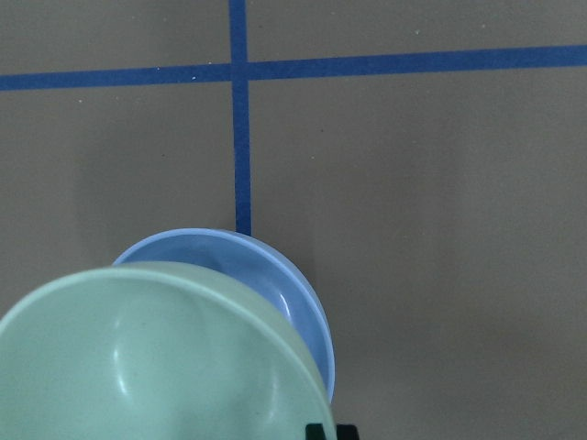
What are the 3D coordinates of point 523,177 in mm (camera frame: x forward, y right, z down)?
(220, 119, -21)

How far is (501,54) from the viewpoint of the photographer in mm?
213

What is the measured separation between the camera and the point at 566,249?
8.69 inches

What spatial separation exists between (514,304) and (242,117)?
0.185m

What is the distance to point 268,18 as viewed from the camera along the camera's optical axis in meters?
0.236

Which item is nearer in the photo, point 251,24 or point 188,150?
point 251,24

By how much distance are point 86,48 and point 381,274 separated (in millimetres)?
227

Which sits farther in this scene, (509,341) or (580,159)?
(509,341)

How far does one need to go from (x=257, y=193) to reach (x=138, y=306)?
9.7cm

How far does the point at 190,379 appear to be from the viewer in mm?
199

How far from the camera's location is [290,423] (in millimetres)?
186

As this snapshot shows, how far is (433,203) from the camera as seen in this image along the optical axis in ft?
0.761

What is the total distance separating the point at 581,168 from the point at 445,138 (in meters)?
0.068

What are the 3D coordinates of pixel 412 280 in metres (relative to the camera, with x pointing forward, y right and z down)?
(0.241, 0.068, 0.035)

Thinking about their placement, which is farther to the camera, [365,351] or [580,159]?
[365,351]

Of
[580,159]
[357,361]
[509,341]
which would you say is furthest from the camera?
[357,361]

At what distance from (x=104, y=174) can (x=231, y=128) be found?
0.303ft

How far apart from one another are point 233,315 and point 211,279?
25mm

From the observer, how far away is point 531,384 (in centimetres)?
23.6

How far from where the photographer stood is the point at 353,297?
250mm

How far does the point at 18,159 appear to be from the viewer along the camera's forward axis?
0.287m

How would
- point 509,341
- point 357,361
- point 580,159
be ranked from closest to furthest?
1. point 580,159
2. point 509,341
3. point 357,361

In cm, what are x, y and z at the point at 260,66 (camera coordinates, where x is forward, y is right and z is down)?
(24.1, -1.9, -8.7)
